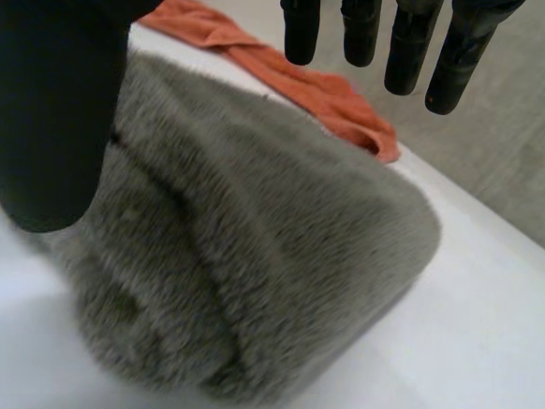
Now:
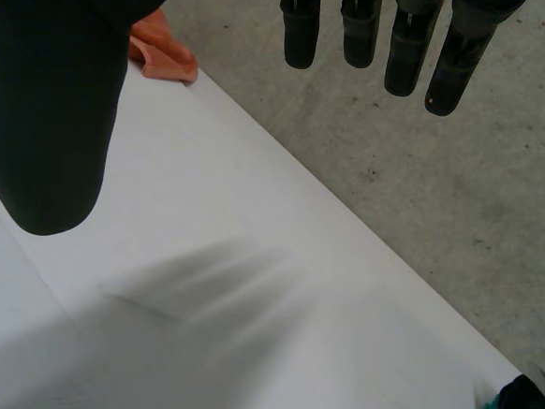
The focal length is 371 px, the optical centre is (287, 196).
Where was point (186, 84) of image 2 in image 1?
[398, 160]
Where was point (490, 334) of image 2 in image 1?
out of view
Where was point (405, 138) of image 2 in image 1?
out of view
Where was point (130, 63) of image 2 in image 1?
[361, 151]
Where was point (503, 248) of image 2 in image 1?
out of view
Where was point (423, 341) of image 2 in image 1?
out of view
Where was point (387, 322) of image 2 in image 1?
out of view
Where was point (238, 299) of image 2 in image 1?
out of view
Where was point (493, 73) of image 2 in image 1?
out of view
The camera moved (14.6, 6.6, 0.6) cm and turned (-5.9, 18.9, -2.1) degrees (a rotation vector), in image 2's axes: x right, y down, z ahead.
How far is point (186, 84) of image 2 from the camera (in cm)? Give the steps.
Same point in image 1: (398, 160)
Lens distortion: small
Without the rotation = (398, 160) rotated by (5.9, -18.9, 2.1) degrees = (275, 125)
Shift in x = 275 - 186 = 89 px
Pixels from centre = 275 - 287 = -12 px
Depth = (focal length * move right - pixels from centre * move ahead) / shift = (371 * 14.6 - (-12) * 0.6) / 89 = (5416.6 - (-7.2)) / 89 = 5423.8 / 89 = 60.9 cm
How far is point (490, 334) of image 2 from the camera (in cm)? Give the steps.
Same point in image 1: out of view, so can't triangulate
Depth by eye ≈ 59.6 cm
